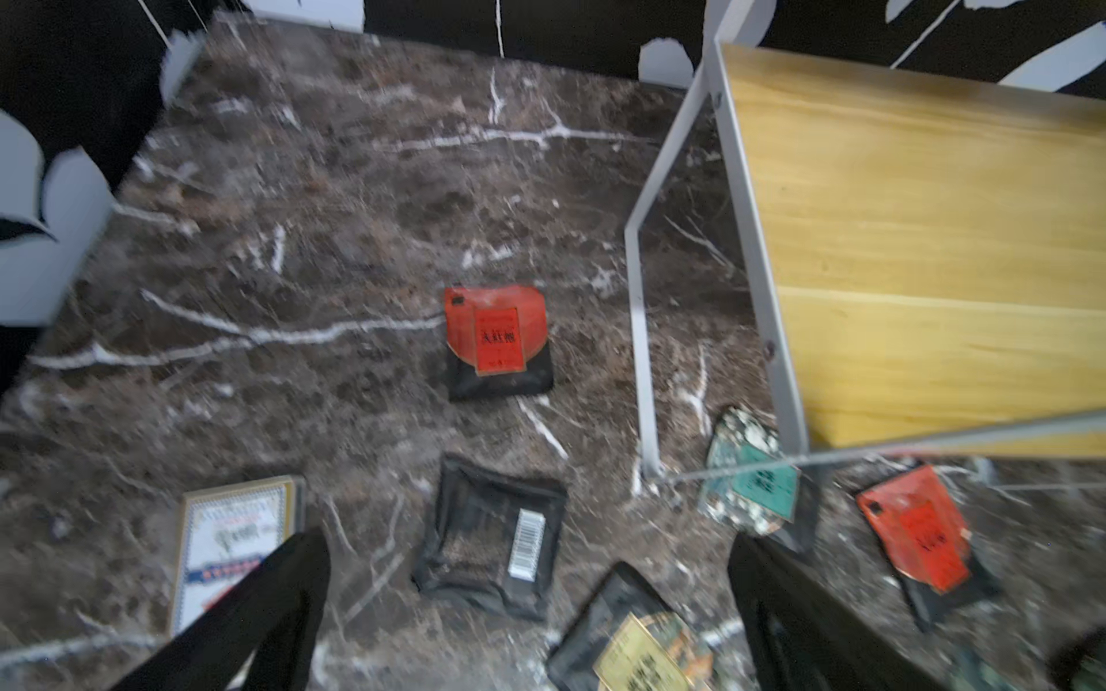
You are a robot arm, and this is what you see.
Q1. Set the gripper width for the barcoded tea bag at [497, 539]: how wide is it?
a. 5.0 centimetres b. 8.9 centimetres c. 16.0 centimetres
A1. b

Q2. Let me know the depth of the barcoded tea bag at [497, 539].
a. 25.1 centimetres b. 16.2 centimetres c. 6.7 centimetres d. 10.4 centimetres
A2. a

